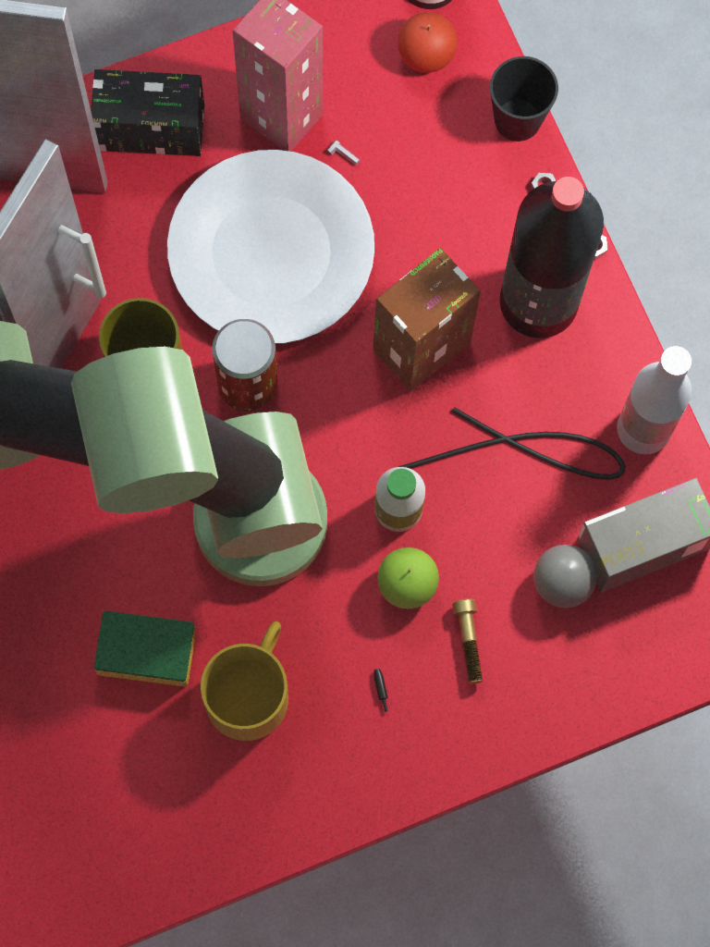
The camera depth at the surface at (438, 807) is 2.33 meters.
The distance between the lens and the surface at (23, 129) is 2.37 meters.
The distance from the camera to the surface at (492, 136) is 2.53 meters.
The vector from the surface at (492, 136) to the ball at (565, 576) has a length of 0.53 meters.
From where the picture was taken, the box at (148, 112) is about 2.45 meters away.
